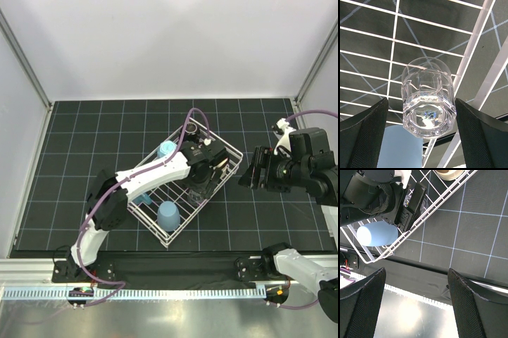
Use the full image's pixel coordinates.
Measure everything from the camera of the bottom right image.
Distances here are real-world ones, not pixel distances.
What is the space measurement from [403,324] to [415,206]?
50.2 cm

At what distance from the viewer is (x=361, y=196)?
6.07 inches

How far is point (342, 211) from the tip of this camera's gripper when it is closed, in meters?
0.121

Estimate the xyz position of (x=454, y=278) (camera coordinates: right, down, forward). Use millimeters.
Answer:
(27, 22, 122)

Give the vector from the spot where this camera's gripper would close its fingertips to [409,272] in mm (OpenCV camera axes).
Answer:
(-45, 51, 351)

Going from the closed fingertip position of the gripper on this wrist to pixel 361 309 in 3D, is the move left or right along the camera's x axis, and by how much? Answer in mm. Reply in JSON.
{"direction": "left", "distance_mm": 31}

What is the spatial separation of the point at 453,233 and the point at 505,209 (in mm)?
141

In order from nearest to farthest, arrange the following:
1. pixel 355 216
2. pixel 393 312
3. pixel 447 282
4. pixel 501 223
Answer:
pixel 355 216 < pixel 501 223 < pixel 447 282 < pixel 393 312

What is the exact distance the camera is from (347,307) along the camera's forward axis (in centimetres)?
6.8

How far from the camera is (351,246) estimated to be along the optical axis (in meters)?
0.594

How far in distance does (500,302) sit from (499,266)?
0.370 meters

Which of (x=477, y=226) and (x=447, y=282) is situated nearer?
(x=477, y=226)

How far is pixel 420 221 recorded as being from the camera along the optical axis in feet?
1.436

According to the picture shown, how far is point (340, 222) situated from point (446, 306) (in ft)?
1.355

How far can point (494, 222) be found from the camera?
36.6 cm

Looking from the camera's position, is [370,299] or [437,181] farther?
[437,181]

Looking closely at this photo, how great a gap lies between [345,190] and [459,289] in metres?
0.154

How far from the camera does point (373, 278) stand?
0.354 feet

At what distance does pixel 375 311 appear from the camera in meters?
0.112

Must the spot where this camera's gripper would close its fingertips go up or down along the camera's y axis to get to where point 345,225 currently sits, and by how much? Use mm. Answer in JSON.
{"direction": "up", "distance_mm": 59}

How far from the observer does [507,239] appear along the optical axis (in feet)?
1.194

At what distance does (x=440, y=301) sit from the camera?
0.478 metres

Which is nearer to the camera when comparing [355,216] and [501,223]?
[355,216]

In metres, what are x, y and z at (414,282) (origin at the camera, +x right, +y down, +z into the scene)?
(-0.033, 0.103, 0.499)

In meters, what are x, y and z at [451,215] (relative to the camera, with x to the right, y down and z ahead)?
(0.080, -0.112, 0.403)

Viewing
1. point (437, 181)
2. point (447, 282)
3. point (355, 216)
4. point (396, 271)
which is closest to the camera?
point (355, 216)

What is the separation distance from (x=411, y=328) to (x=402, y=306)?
101 mm
